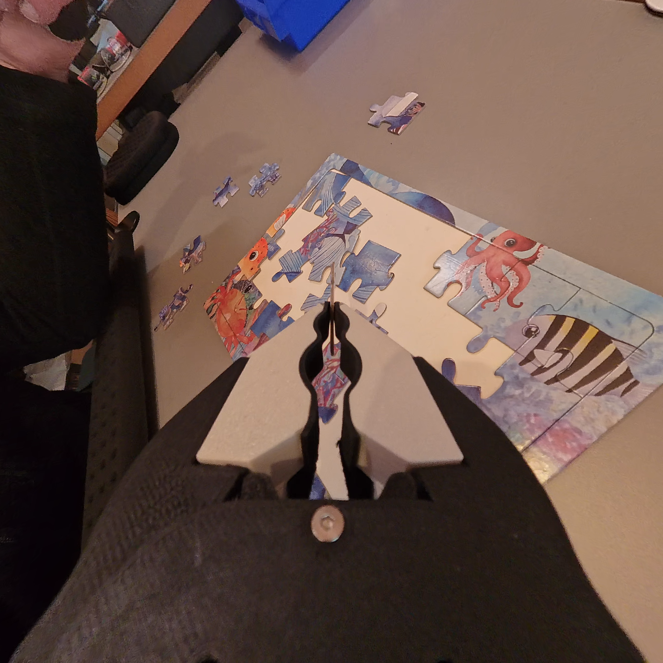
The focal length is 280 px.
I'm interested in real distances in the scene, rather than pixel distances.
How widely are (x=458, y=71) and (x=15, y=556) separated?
0.556m

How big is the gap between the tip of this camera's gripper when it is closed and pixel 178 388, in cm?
22.3

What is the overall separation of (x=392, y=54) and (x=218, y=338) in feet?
1.158

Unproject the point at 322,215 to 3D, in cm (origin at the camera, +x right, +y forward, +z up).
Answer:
(-0.9, 26.8, 11.1)

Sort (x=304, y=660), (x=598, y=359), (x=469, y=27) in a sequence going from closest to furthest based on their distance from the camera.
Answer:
(x=304, y=660) < (x=598, y=359) < (x=469, y=27)

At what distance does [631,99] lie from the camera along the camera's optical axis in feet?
0.550

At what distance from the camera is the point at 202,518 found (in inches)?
1.96

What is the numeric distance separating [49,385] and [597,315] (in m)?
2.563

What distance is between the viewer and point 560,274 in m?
0.156

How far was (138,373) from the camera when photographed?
0.306 m

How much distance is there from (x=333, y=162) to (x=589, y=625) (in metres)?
0.328

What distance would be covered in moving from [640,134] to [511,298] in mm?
118

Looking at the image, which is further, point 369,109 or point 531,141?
point 369,109

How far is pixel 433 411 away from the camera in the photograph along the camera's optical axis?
7.6 cm

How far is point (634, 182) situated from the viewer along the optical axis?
0.153 meters

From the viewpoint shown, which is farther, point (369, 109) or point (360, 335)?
point (369, 109)

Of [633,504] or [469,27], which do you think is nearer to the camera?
[633,504]

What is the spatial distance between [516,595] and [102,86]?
93.2cm

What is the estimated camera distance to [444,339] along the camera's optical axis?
176 millimetres

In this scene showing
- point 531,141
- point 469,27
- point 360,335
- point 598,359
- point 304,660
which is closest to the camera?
point 304,660

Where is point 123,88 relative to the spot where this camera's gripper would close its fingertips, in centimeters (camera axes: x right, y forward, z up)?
(-41.1, 39.6, 46.5)

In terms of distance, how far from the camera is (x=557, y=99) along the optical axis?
0.191 meters

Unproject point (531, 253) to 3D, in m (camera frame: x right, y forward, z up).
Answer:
(0.120, 0.167, 0.046)

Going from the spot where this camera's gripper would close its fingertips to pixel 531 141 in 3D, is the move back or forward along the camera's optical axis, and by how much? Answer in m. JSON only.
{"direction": "forward", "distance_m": 0.038}

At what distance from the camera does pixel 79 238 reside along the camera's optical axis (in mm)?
324

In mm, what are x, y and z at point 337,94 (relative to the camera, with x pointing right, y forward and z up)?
(7, 323, 276)

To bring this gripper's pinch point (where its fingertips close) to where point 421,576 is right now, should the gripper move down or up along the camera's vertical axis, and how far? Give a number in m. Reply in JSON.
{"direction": "down", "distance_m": 0.053}
